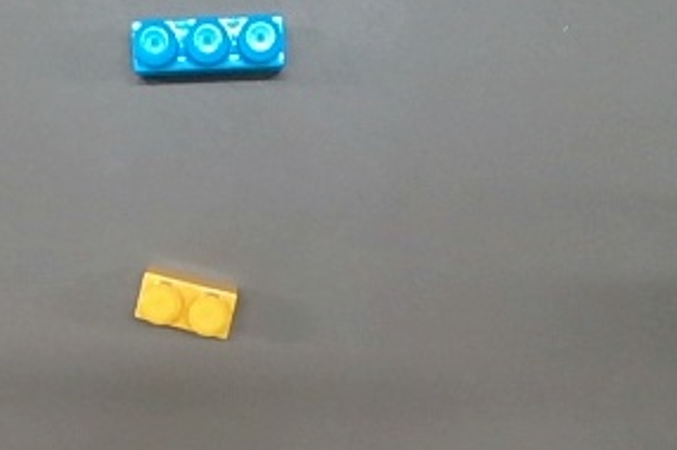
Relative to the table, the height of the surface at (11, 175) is 0.0 cm.
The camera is 62.5 cm above the table.
